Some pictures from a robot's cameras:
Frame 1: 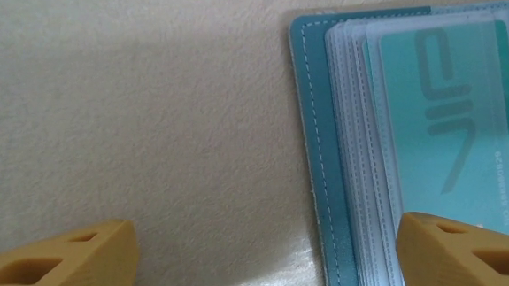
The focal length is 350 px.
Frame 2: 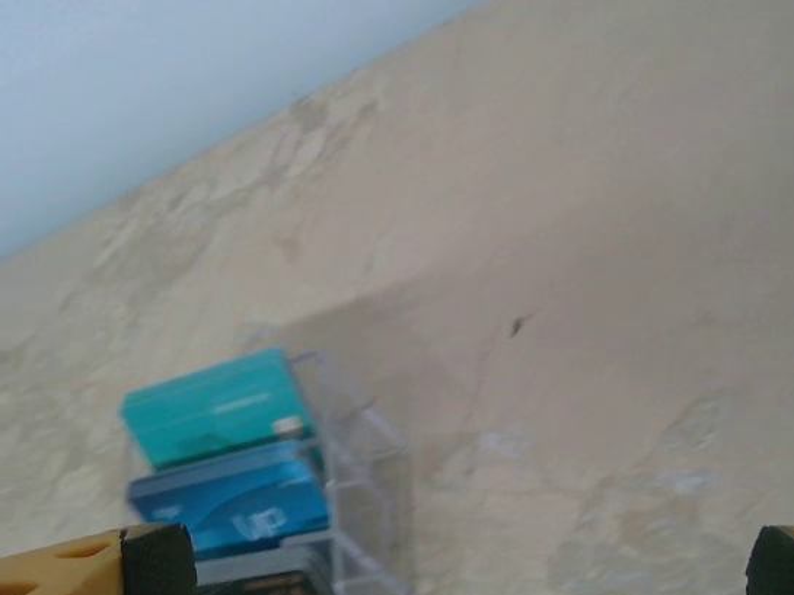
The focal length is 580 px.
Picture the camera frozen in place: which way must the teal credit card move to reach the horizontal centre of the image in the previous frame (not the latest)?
left

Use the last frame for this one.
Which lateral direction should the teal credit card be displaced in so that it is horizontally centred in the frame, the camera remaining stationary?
right

